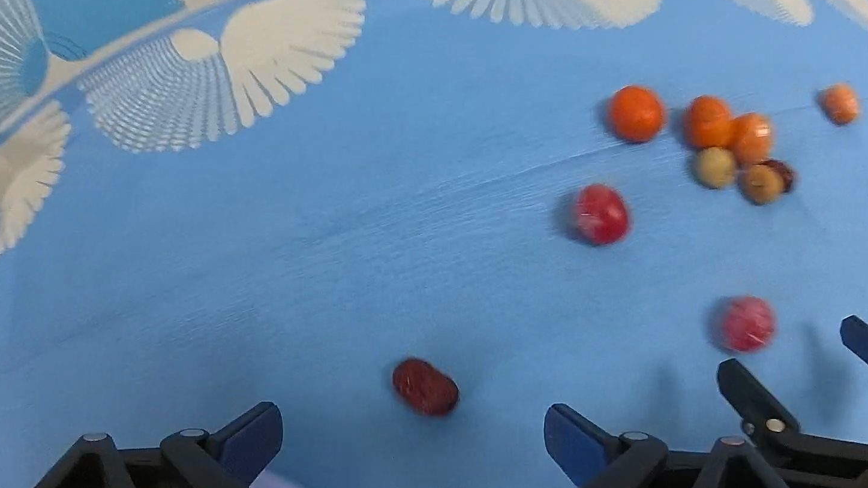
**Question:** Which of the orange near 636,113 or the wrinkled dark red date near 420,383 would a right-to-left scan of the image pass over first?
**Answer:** the orange

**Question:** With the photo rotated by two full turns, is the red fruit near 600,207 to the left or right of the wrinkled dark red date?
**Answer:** right

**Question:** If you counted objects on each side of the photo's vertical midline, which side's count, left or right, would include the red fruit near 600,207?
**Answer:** right

